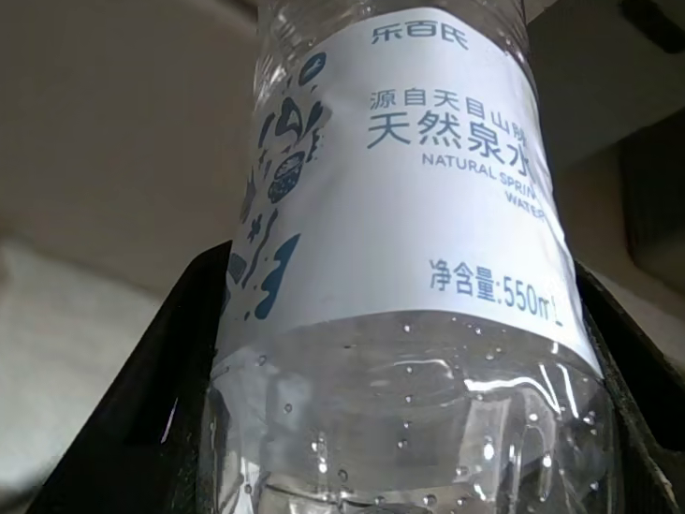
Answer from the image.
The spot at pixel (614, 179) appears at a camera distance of 85.7 centimetres.
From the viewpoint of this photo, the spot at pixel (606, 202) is 82.7 centimetres away.
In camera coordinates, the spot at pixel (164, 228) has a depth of 72.6 centimetres.
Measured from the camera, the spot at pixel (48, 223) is 78.2 centimetres away.
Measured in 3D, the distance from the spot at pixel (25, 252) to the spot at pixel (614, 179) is 80.1 centimetres.
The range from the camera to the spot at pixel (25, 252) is 79.0 centimetres.
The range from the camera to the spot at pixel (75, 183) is 68.4 centimetres.
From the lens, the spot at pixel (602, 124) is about 59.6 centimetres away.
